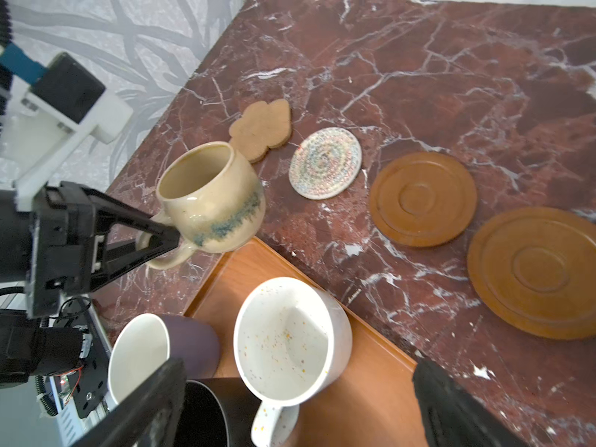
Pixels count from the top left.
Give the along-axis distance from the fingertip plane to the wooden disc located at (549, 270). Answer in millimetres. 118 mm
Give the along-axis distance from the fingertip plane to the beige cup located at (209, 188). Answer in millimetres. 150 mm
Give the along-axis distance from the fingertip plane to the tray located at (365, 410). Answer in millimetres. 80 mm
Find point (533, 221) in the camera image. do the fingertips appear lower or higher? lower
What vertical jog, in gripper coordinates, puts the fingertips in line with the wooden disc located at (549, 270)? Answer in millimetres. down by 46 mm
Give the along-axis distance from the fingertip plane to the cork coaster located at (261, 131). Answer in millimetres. 386 mm
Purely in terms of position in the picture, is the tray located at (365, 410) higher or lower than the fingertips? lower
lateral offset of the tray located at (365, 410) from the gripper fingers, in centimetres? right by 7.0 cm
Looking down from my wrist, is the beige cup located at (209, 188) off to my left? yes
